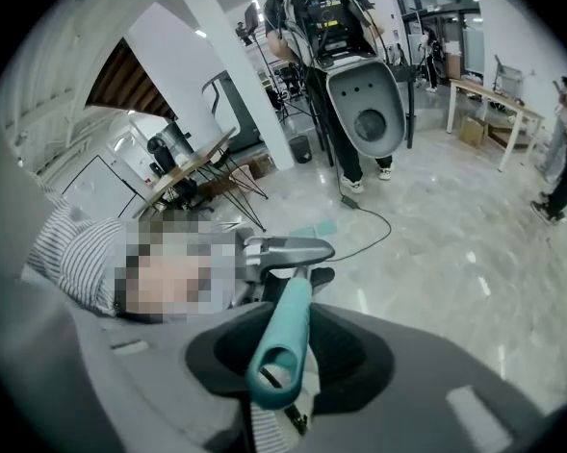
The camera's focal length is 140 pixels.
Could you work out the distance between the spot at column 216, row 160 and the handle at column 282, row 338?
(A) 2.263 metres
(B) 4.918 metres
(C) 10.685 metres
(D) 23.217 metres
(A) 2.263 metres
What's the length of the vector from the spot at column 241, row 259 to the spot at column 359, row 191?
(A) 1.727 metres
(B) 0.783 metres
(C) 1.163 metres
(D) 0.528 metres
(C) 1.163 metres
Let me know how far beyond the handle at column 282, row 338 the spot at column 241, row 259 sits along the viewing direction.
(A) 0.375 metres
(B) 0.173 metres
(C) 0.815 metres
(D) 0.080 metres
(D) 0.080 metres
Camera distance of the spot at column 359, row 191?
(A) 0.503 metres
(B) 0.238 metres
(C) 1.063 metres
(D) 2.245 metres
(C) 1.063 metres
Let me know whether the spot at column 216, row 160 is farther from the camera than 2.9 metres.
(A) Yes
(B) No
(B) No
